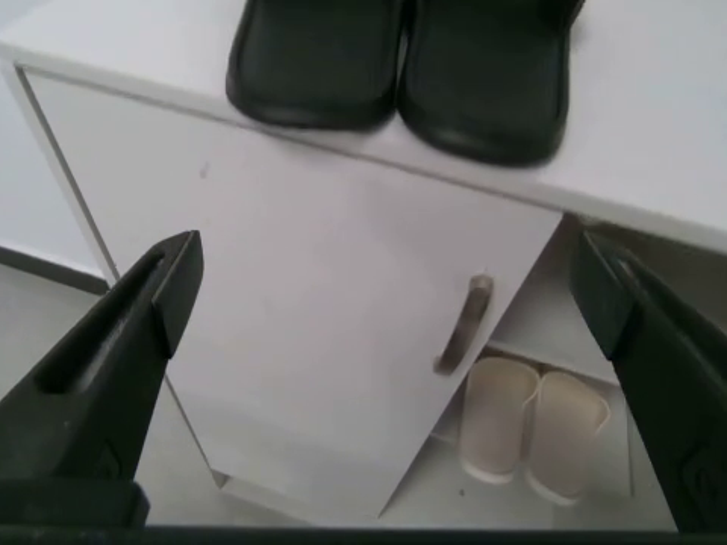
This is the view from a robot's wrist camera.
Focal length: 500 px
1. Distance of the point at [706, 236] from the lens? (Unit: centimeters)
21.2 centimeters
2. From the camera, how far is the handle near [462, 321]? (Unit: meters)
0.286 meters
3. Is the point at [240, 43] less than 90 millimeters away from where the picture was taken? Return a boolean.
False
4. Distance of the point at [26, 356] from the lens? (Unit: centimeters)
96.0 centimeters
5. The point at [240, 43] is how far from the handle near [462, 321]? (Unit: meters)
0.185 meters
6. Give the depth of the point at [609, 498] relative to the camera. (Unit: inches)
23.3 inches
